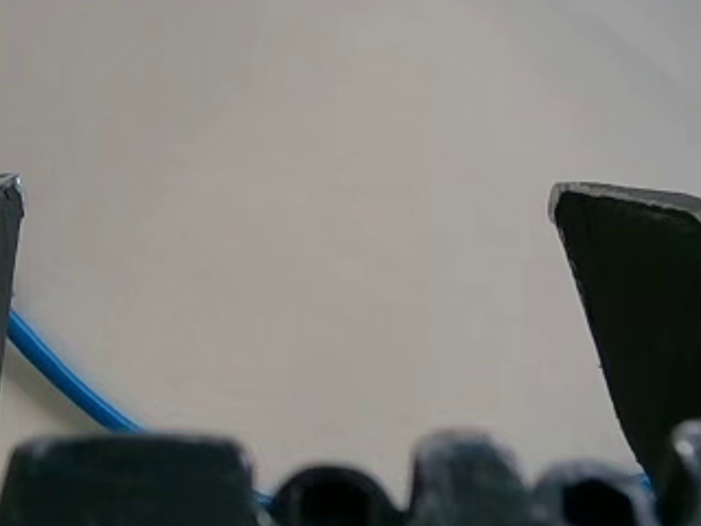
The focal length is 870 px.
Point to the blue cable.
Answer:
(64, 389)

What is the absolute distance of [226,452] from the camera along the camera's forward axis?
0.182ft

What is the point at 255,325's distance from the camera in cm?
20.0

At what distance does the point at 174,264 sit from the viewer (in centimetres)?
20.3

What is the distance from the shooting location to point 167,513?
0.051 meters

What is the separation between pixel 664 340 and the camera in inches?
3.35

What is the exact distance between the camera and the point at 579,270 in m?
0.103

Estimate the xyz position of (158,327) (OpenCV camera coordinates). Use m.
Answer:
(-0.044, 0.015, 0.196)

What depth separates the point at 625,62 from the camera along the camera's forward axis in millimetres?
271

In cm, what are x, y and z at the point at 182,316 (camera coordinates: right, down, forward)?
(-3.9, 1.2, 19.8)

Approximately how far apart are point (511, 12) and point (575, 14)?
21mm

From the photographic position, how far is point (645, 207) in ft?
0.291
